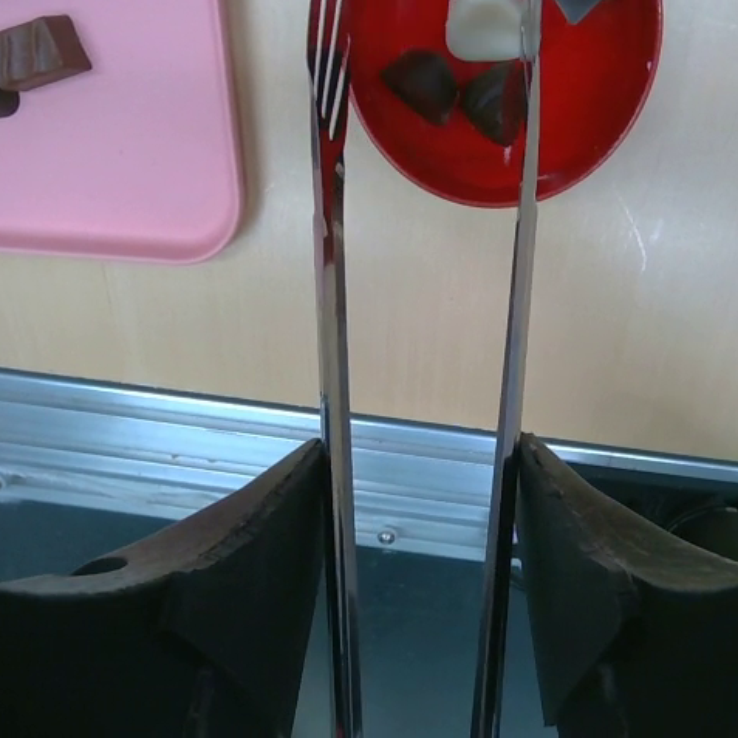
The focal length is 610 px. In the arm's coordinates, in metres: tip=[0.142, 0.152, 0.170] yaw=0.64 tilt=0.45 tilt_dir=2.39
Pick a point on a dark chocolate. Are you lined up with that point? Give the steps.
Dark chocolate: pixel (421, 79)
Going straight down, the gripper lands at: (461, 277)
Offset right in the picture ≈ -0.013 m
Offset up in the picture ≈ 0.083 m
Picture right, in the arm's axes = (cos(yaw), sin(yaw)) = (cos(0.64), sin(0.64)) = (0.802, 0.597)
Picture up, in the arm's axes = (-sin(yaw), cos(yaw)) = (-0.597, 0.802)
Move = offset right × picture right + offset up × picture up = -0.013 × (0.802, 0.597) + 0.083 × (-0.597, 0.802) = (-0.060, 0.059) m
New position = tip + move = (0.142, 0.152) + (-0.060, 0.059) = (0.082, 0.211) m
Distance to move = √((-0.060)² + 0.059²) = 0.084 m
Lined up (within 0.02 m)? 0.084 ≥ 0.02, so no
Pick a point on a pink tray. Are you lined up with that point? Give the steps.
Pink tray: pixel (112, 164)
Going straight down, the gripper lands at: (461, 277)
Offset right in the picture ≈ -0.154 m
Offset up in the picture ≈ 0.052 m
Picture right, in the arm's axes = (cos(yaw), sin(yaw)) = (cos(0.64), sin(0.64)) = (0.802, 0.597)
Picture up, in the arm's axes = (-sin(yaw), cos(yaw)) = (-0.597, 0.802)
Move = offset right × picture right + offset up × picture up = -0.154 × (0.802, 0.597) + 0.052 × (-0.597, 0.802) = (-0.155, -0.050) m
New position = tip + move = (0.142, 0.152) + (-0.155, -0.050) = (-0.013, 0.102) m
Distance to move = √((-0.155)² + (-0.050)²) = 0.163 m
Lined up (within 0.02 m)? 0.163 ≥ 0.02, so no
